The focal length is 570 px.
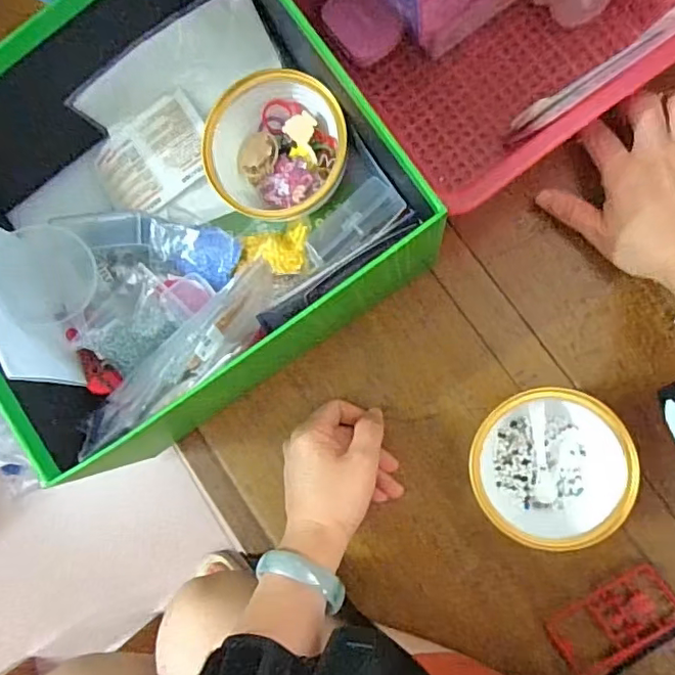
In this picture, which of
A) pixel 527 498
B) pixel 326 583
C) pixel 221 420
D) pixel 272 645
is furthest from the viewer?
pixel 221 420

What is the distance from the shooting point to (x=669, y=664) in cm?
39.0

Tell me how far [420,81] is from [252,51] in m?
0.132

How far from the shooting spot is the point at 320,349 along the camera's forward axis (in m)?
0.450

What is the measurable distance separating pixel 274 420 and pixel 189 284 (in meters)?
0.124

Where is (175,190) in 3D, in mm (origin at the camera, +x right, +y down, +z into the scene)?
(-126, -114, 446)

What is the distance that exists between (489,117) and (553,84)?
0.052 meters

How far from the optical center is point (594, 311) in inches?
16.47

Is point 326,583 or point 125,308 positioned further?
point 125,308

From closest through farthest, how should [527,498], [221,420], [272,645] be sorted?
[272,645] < [527,498] < [221,420]

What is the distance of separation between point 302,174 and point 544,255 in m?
0.188

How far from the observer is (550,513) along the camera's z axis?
40.1 cm

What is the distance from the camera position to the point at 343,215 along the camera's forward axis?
38.4cm

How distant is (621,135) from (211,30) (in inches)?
11.84

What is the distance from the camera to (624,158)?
1.262ft

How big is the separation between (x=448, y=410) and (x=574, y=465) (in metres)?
0.094

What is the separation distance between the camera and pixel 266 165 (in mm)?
425

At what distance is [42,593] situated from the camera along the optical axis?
3.012 ft

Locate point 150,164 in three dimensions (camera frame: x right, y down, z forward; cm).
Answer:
(-14.7, -13.6, 45.0)

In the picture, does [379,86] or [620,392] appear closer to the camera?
[620,392]

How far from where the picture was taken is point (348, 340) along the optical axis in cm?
44.4

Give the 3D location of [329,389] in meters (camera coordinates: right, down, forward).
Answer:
(-0.006, 0.040, 0.446)

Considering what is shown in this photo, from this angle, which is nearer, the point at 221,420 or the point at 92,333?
the point at 92,333
